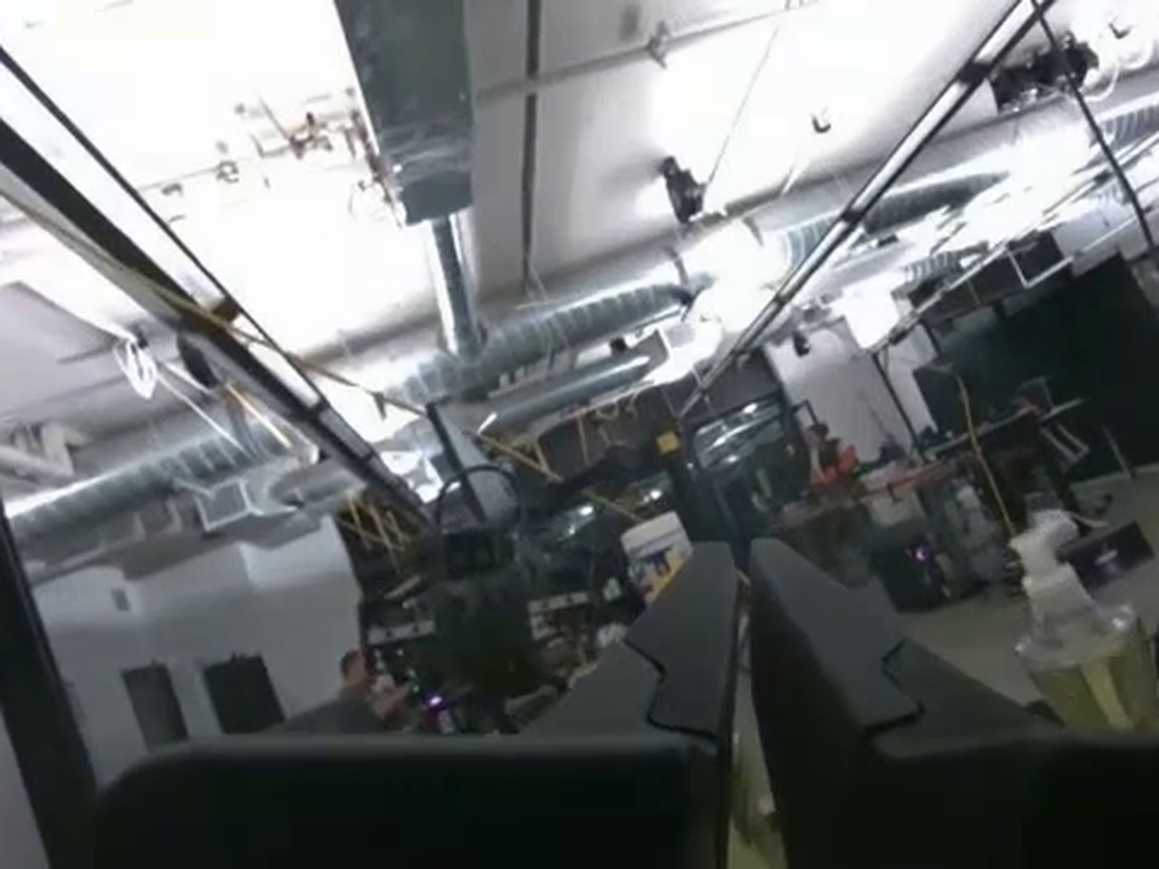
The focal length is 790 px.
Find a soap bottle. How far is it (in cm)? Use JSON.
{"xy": [1085, 650], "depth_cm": 38.4}
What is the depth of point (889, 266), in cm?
557.9
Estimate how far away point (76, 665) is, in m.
4.66
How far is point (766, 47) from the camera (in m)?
3.46
